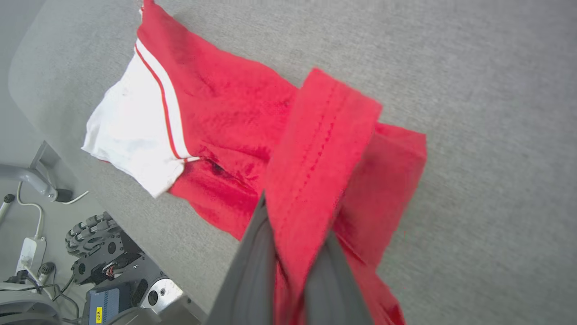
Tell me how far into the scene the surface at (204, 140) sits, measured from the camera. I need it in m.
Looks like 0.182 metres.
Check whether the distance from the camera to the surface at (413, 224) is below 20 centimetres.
yes
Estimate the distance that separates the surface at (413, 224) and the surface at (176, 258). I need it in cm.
approx 20.8 centimetres
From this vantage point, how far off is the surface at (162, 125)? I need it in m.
Around 0.197 metres.
